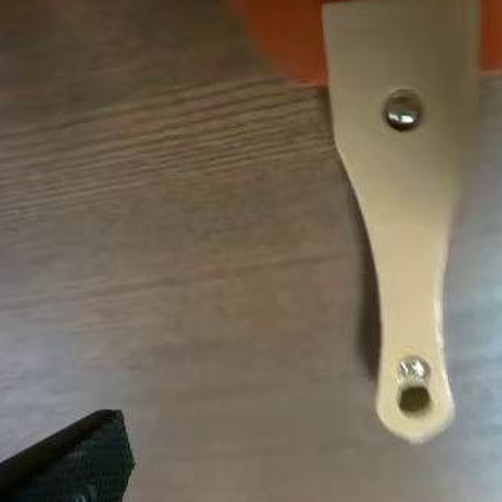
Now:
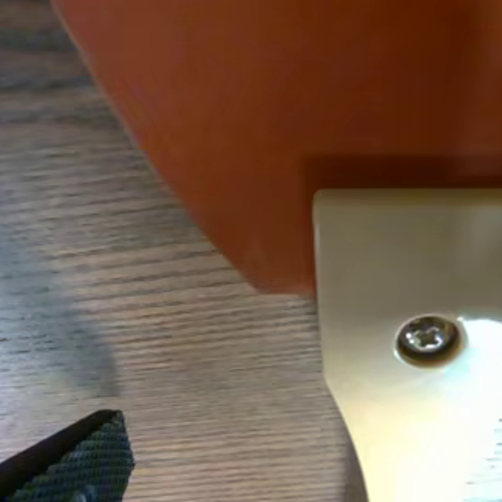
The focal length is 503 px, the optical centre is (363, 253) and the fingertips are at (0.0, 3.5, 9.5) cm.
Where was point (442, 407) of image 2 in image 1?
[417, 163]
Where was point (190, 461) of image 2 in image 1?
[249, 269]
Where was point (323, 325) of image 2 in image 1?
[333, 100]
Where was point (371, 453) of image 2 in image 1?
[375, 206]
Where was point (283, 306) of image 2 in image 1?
[310, 123]
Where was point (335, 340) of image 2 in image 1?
[342, 113]
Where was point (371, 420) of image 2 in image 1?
[371, 175]
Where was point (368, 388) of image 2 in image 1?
[366, 152]
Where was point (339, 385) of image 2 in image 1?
[345, 148]
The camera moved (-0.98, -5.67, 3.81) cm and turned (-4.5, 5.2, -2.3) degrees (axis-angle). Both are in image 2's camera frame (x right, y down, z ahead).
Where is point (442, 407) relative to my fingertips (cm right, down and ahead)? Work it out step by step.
In image 1: (417, 163)
Lens distortion: small
Without the rotation = (417, 163) rotated by (4.5, -5.2, 2.3) degrees = (376, 124)
Disparity in y = 124 - 407 = -283 px
Pixels from centre = 124 - 253 = -129 px
Depth = (focal length · move down - pixels from centre · move ahead) / disparity = (503 · (-5.67) - (-129) · 3.81) / (-283) = (-2852.01 - (-491.49)) / (-283) = -2360.52 / (-283) = 8.3 cm
Right of the camera = (x - centre x) · depth / focal length = (442 - 363) · 8.3 / 503 = 1.3 cm
Down from the camera = (y - centre y) · depth / focal length = (407 - 253) · 8.3 / 503 = 2.5 cm
Offset = (right, down, depth) - fingertips = (1.3, 2.5, 8.3) - (0.0, 3.5, 9.5) = (1.3, -1.0, -1.2) cm
Between the fingers? maybe
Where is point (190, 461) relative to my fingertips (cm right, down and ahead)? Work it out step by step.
In image 1: (249, 269)
Lens distortion: small
Without the rotation = (249, 269) rotated by (4.5, -5.2, 2.3) degrees = (200, 224)
Disparity in y = 224 - 461 = -237 px
Pixels from centre = 224 - 253 = -29 px
Depth = (focal length · move down - pixels from centre · move ahead) / disparity = (503 · (-5.67) - (-29) · 3.81) / (-237) = (-2852.01 - (-110.49)) / (-237) = -2741.52 / (-237) = 11.6 cm
Right of the camera = (x - centre x) · depth / focal length = (190 - 363) · 11.6 / 503 = -4.0 cm
Down from the camera = (y - centre y) · depth / focal length = (461 - 253) · 11.6 / 503 = 4.8 cm
Offset = (right, down, depth) - fingertips = (-4.0, 4.8, 11.6) - (0.0, 3.5, 9.5) = (-4.0, 1.3, 2.1) cm
Between the fingers? no
